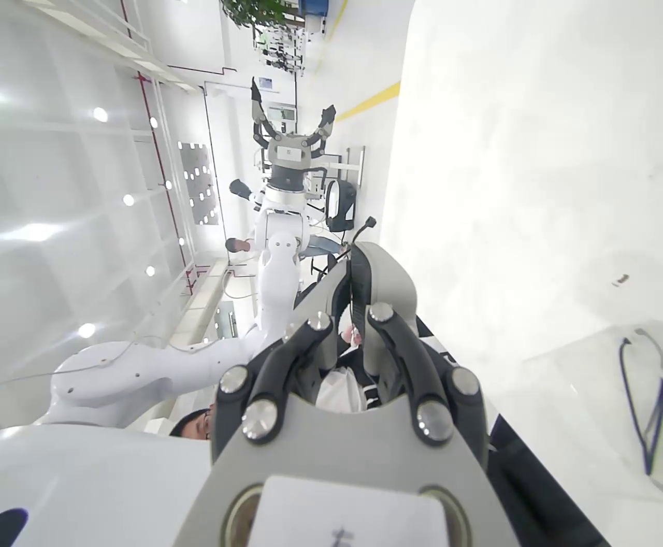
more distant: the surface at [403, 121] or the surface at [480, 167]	the surface at [403, 121]
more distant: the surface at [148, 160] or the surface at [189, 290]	the surface at [189, 290]
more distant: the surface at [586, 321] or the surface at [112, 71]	the surface at [112, 71]
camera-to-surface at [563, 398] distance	21.7 centimeters
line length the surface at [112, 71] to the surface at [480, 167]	708.7 centimeters
